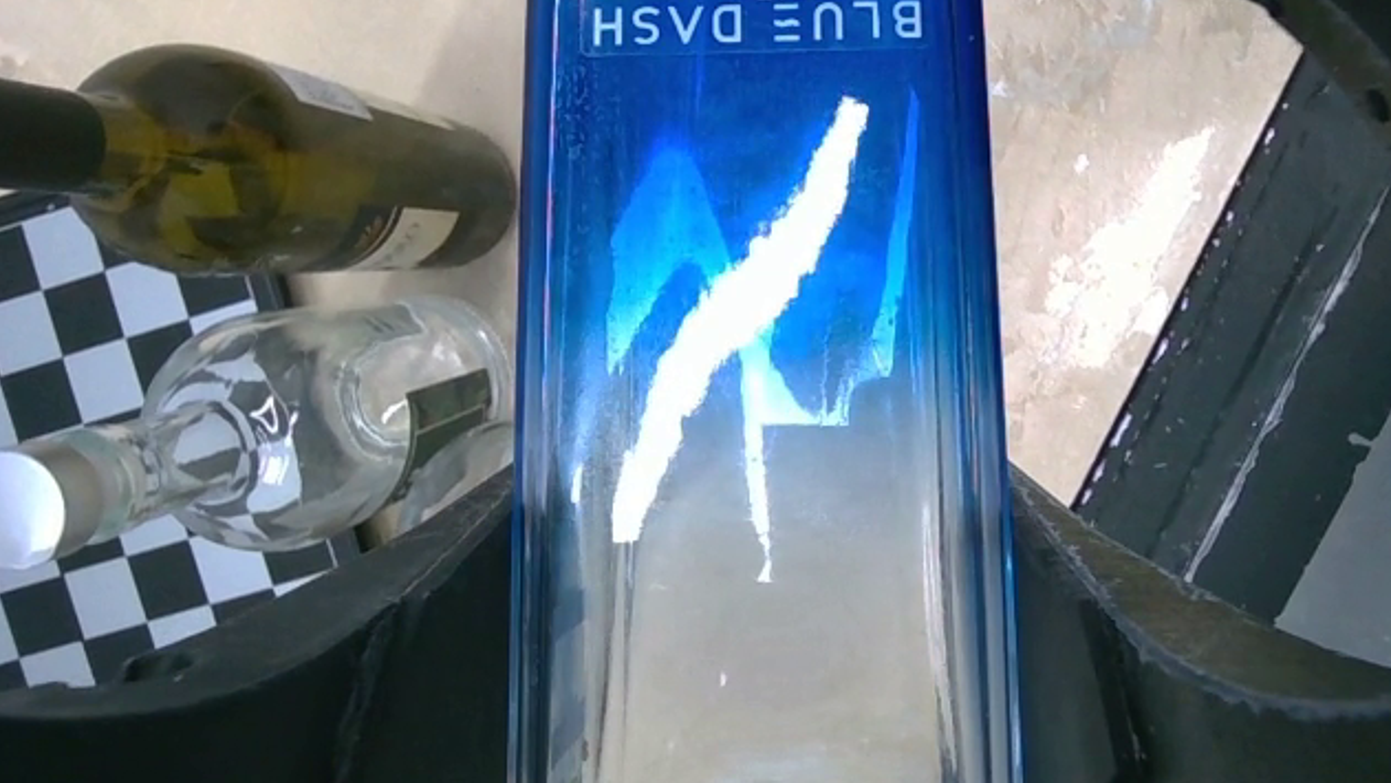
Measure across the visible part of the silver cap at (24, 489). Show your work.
Real size ≈ 3.1 cm
Endpoints: (12, 449), (45, 561)
Size in the image = √((45 − 12)² + (561 − 449)²) = 117 px
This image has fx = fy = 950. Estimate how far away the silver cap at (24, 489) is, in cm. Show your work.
Distance from the camera = focal length × real size / size in the image = 950 × 3.1 / 117 = 25.2 cm
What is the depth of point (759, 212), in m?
0.115
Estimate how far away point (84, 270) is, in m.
0.477
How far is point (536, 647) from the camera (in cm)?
10.8
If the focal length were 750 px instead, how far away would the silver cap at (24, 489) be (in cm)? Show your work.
Distance from the camera = focal length × real size / size in the image = 750 × 3.1 / 117 = 19.9 cm
